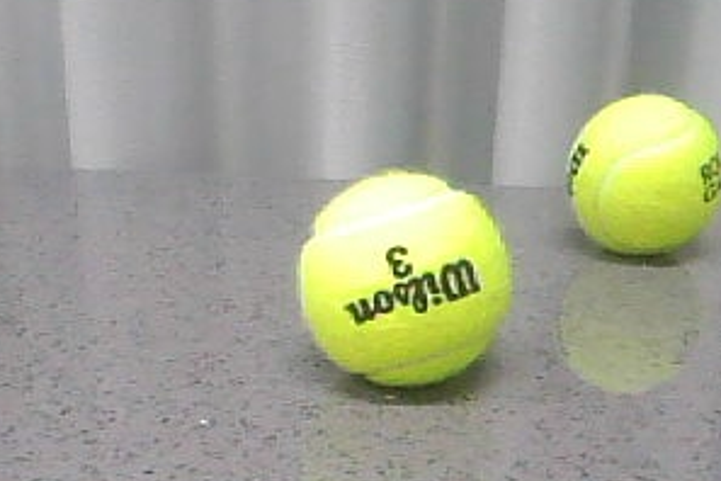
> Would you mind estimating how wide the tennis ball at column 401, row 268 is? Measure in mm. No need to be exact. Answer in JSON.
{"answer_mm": 66}
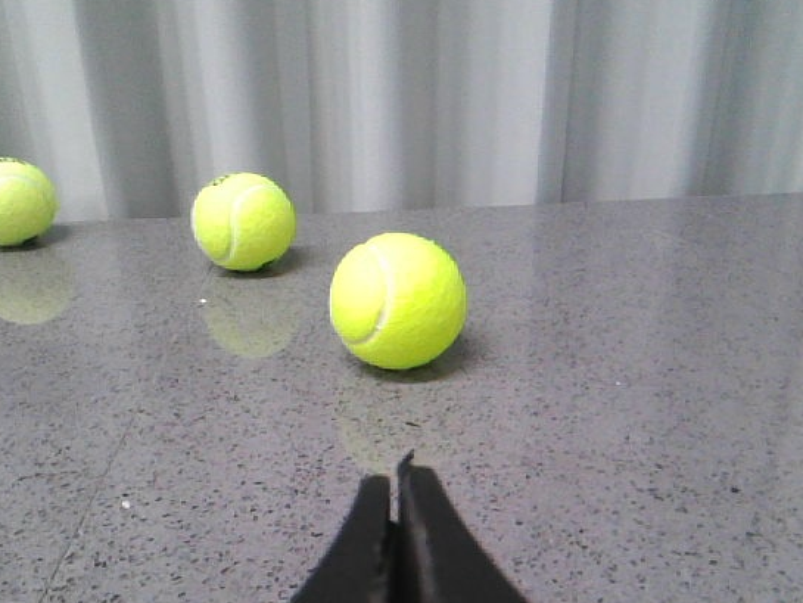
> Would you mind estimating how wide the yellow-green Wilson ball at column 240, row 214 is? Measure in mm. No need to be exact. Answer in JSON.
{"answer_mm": 65}
